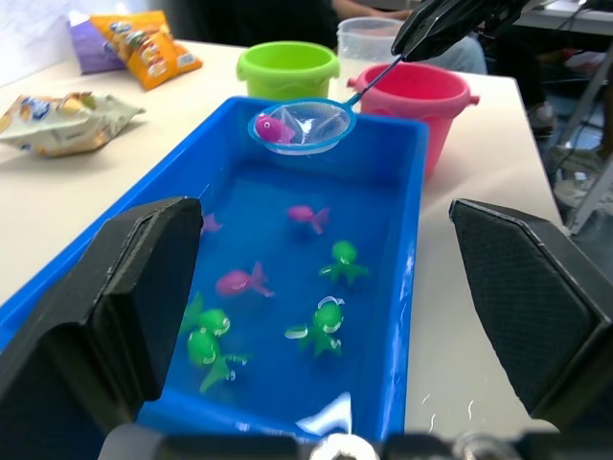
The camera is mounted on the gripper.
Q: Could you figure out which of the spot at pixel (545, 395) and the spot at pixel (241, 108) is farther away?
A: spot at pixel (241, 108)
Q: Could you figure out which of the spot at pixel (216, 207) and the spot at pixel (64, 170) is farther away?
A: spot at pixel (64, 170)
Q: Could you figure out which of the spot at pixel (137, 86) and the spot at pixel (264, 269) is farther away?
A: spot at pixel (137, 86)
Q: Check whether the distance from the camera to the spot at pixel (323, 339) exceeds 0.17 meters.
A: Yep
